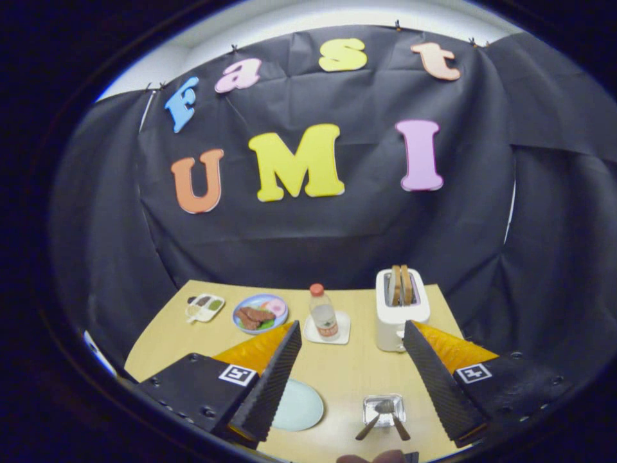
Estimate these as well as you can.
The picture puts the small white divided dish @ (x=205, y=307) at a depth of 689 millimetres.
Of the two, the white toaster @ (x=400, y=310) and the point at (x=491, y=290), the one nearest the camera is the white toaster @ (x=400, y=310).
Straight-line distance, the point at (x=396, y=127) to the tan table @ (x=348, y=373): 897 millimetres.
Looking through the camera, the point at (x=396, y=127) is about 608 millimetres away.
Seen from the camera, the point at (x=336, y=376) lies at a depth of 384 millimetres.
Depth comparison of the tan table @ (x=348, y=373) and the point at (x=429, y=369): the farther is the tan table @ (x=348, y=373).
The distance of the white toaster @ (x=400, y=310) from the point at (x=267, y=90) is about 976 millimetres.
From the lens, the point at (x=267, y=90) is about 639 millimetres away.
